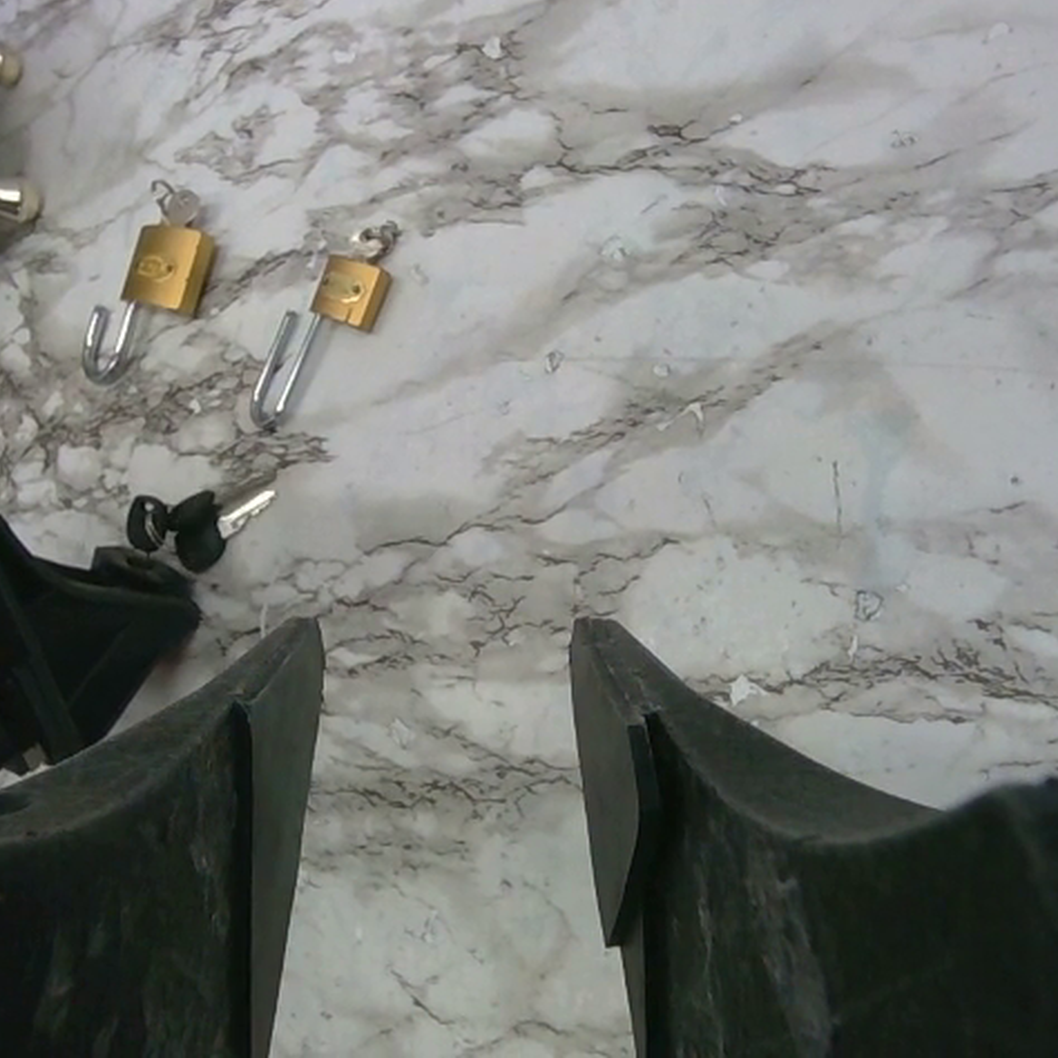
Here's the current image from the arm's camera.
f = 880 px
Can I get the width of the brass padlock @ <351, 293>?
About 2.8 centimetres across.
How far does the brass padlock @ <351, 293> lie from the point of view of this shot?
I'd estimate 35.9 centimetres.
